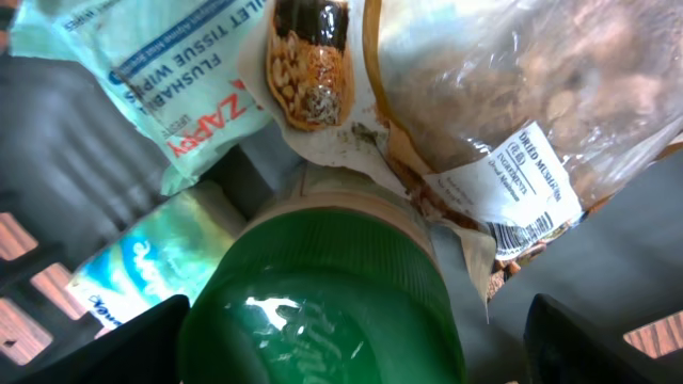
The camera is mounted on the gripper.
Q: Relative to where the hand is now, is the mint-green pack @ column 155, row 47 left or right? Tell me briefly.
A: Left, as far as I can tell.
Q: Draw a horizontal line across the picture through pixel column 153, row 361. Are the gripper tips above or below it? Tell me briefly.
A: In the picture, the gripper tips are above pixel column 153, row 361.
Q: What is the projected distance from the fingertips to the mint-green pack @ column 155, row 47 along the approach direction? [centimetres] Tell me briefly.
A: About 4.6 centimeters, forward only.
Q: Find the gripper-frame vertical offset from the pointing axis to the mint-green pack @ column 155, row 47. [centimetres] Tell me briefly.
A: 6.6 centimeters up relative to the gripper axis.
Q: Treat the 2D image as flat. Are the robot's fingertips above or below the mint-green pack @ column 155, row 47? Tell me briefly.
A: The robot's fingertips appear below the mint-green pack @ column 155, row 47 in the 2D image.
